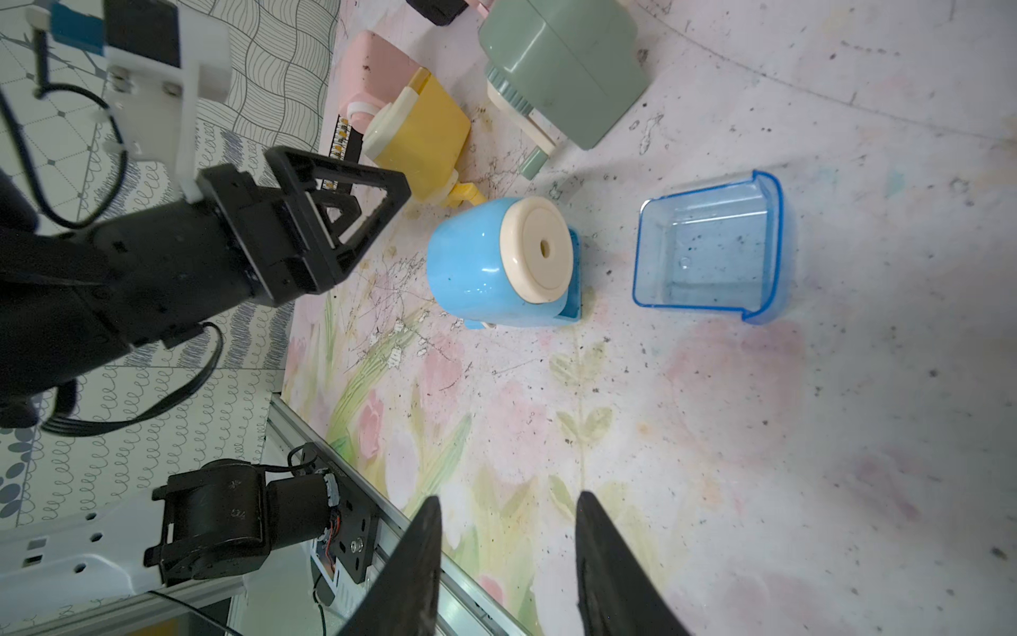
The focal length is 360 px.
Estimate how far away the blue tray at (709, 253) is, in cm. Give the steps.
Real size ≈ 5.9 cm
Opposite edges: (709, 310), (721, 183)
Size in the image = √((721 - 709)² + (310 - 183)²) = 128 px
Distance = focal length × real size / size in the image = 360 × 5.9 / 128 = 16.6 cm
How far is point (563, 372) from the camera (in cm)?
22.8
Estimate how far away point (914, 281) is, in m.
0.129
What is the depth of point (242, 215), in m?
0.169
